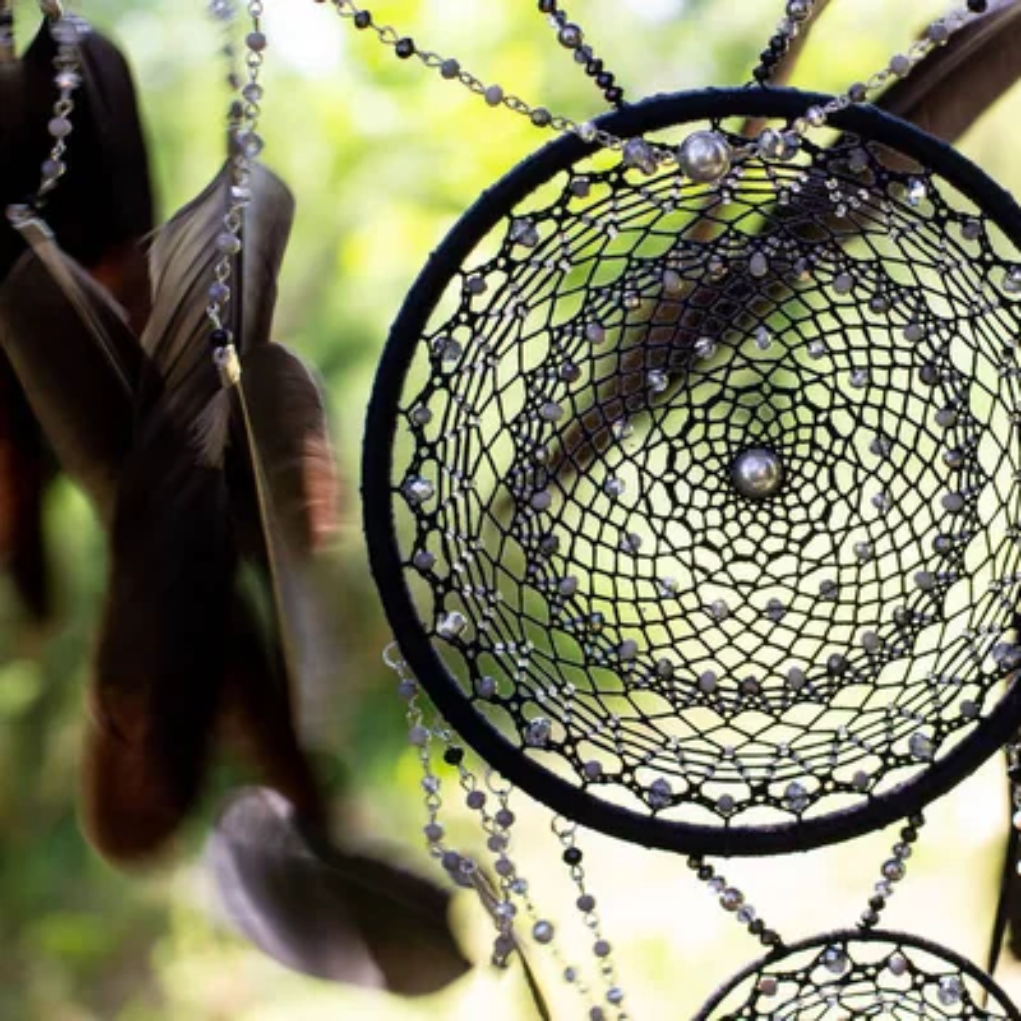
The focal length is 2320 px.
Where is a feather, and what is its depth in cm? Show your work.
Pixel: (169, 542)
Endpoints: (128, 858), (225, 169)
Span in the image = √((225 − 128)² + (858 − 169)²) = 696 px
Actual span ≈ 15.8 cm
Depth = focal length × actual span ÷ span in the image = 2320 × 15.8 ÷ 696 = 52.7 cm
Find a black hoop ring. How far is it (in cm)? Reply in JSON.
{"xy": [884, 800], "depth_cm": 45.4}
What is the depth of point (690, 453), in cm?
46.8
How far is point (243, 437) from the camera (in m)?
0.506
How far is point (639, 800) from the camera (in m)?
0.457
